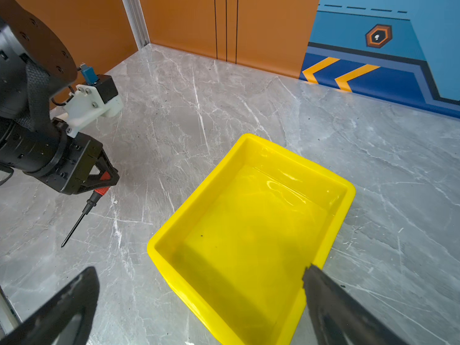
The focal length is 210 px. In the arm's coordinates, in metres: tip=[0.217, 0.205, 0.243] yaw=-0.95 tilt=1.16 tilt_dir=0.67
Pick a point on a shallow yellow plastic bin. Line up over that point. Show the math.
Shallow yellow plastic bin: at (258, 222)
Where the gripper would land: (217, 312)
Offset right in the image ≈ 0.070 m
Offset up in the image ≈ 0.118 m
Image right, in the arm's axes = (cos(yaw), sin(yaw)) = (cos(-0.95), sin(-0.95)) = (0.582, -0.813)
Image up, in the arm's axes = (-sin(yaw), cos(yaw)) = (0.813, 0.582)
Move = offset right × image right + offset up × image up = 0.070 × (0.582, -0.813) + 0.118 × (0.813, 0.582) = (0.137, 0.012) m
Goal = tip + move = (0.217, 0.205) + (0.137, 0.012) = (0.354, 0.217) m
Distance to move = √(0.137² + 0.012²) = 0.138 m
Lined up before the move (within 0.02 m)? 0.138 ≥ 0.02, so no
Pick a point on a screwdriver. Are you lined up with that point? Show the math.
Screwdriver: at (100, 191)
Where the gripper would land: (217, 312)
Offset right in the image ≈ -0.170 m
Offset up in the image ≈ 0.145 m
Image right, in the arm's axes = (cos(yaw), sin(yaw)) = (cos(-0.95), sin(-0.95)) = (0.582, -0.813)
Image up, in the arm's axes = (-sin(yaw), cos(yaw)) = (0.813, 0.582)
Move = offset right × image right + offset up × image up = -0.170 × (0.582, -0.813) + 0.145 × (0.813, 0.582) = (0.019, 0.223) m
Goal = tip + move = (0.217, 0.205) + (0.019, 0.223) = (0.236, 0.428) m
Distance to move = √(0.019² + 0.223²) = 0.224 m
Lined up (within 0.02 m)? 0.224 ≥ 0.02, so no
